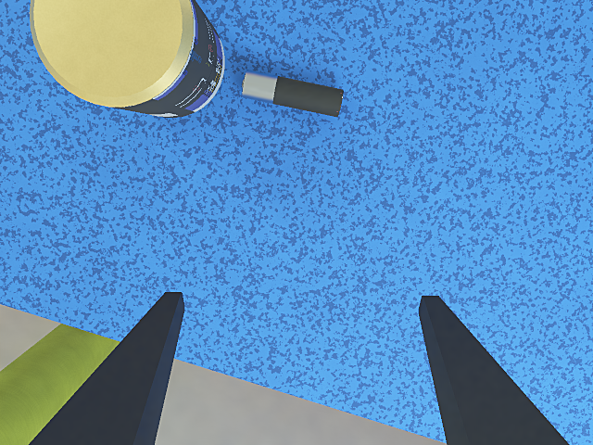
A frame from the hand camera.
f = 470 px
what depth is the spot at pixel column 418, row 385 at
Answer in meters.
0.36 meters
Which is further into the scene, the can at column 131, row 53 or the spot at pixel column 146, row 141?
the spot at pixel column 146, row 141
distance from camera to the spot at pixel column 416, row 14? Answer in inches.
12 inches
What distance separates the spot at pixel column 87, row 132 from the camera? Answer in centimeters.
33 centimeters
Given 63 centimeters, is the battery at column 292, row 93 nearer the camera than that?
yep
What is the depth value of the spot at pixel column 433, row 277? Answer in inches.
14 inches
